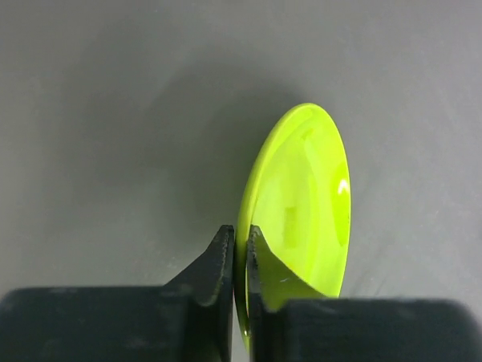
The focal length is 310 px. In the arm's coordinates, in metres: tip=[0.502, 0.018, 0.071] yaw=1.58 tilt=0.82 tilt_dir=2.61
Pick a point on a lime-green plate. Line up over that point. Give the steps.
Lime-green plate: at (297, 190)
Going straight down, the gripper lands at: (203, 211)
Error right in the image ≈ 0.057 m
Error up in the image ≈ 0.010 m
Image right, in the arm's axes = (cos(yaw), sin(yaw)) = (cos(1.58), sin(1.58)) = (-0.009, 1.000)
Image up, in the arm's axes = (-sin(yaw), cos(yaw)) = (-1.000, -0.009)
Move = error right × image right + error up × image up = 0.057 × (-0.009, 1.000) + 0.010 × (-1.000, -0.009) = (-0.011, 0.057) m
Target = tip + move = (0.502, 0.018) + (-0.011, 0.057) = (0.491, 0.075) m
Distance to move = √((-0.011)² + 0.057²) = 0.058 m
Lined up to begin with (within 0.02 m)? 0.058 ≥ 0.02, so no
